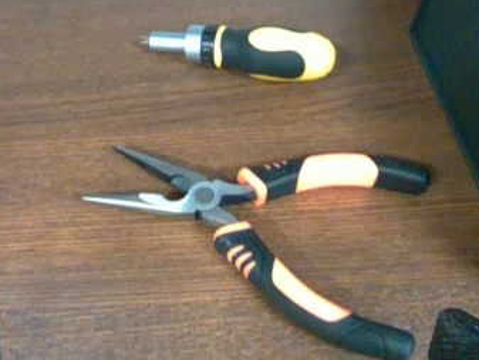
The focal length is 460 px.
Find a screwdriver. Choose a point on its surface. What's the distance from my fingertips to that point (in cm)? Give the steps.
Where the fingertips would meet: at (213, 336), depth ≈ 9.5 cm
Screwdriver: at (277, 53), depth ≈ 25.1 cm
Forward = object depth - fingertip depth = 25.1 - 9.5 = 15.6 cm
Right of the fingertips ≈ 3.4 cm
Down from the fingertips ≈ -9.9 cm
Distance = sqrt(forward^2 + right^2 + down^2) = sqrt(15.6^2 + 3.4^2 + (-9.9)^2) = 18.8 cm
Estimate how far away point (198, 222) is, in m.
0.225
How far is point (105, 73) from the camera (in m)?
0.284
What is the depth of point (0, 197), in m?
0.237
